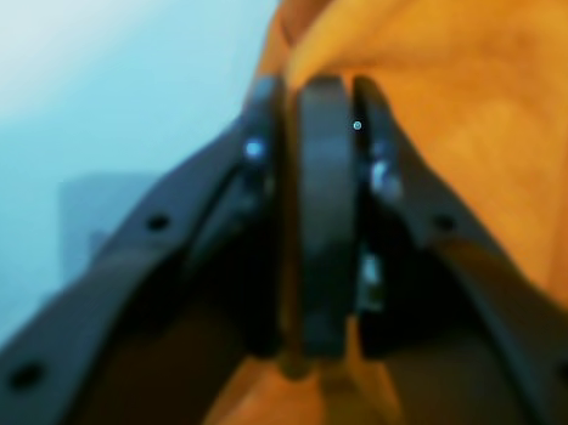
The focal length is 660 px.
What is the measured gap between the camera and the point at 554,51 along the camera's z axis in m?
0.139

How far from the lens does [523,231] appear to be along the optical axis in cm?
14.9

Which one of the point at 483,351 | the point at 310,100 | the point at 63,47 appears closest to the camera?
the point at 483,351

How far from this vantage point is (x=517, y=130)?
142 mm

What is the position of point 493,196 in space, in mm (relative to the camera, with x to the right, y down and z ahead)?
(47, -4, 145)

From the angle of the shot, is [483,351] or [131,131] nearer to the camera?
[483,351]

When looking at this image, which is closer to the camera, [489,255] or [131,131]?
[489,255]

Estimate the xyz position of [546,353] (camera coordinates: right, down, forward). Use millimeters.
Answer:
(26, 14, 65)

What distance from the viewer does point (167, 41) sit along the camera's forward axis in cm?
14.7

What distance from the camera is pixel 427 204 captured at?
9.0cm

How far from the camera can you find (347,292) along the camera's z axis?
100 millimetres

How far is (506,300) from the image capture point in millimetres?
72

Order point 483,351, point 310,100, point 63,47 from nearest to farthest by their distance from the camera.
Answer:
point 483,351 < point 310,100 < point 63,47

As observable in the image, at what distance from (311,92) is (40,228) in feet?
0.288

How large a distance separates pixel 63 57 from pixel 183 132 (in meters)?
0.031

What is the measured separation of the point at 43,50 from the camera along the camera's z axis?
14.6 cm

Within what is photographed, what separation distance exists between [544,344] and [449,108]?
0.081 m

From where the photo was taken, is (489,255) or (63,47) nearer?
(489,255)

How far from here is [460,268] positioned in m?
0.077

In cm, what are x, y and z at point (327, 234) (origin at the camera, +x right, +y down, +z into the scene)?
(0.6, 0.3, 9.6)

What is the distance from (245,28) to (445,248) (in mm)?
85

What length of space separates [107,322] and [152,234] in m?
0.017
